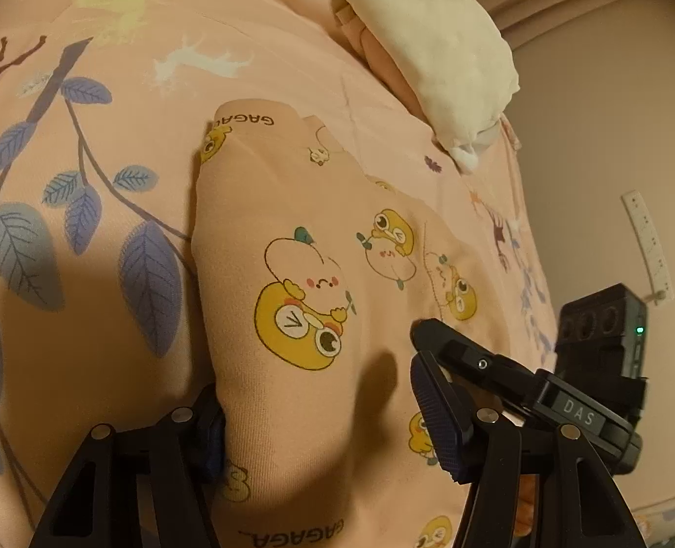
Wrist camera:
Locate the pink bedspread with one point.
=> (95, 316)
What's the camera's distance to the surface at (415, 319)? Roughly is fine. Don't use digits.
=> fifteen centimetres
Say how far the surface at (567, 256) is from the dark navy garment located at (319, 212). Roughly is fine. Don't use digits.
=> not in this picture
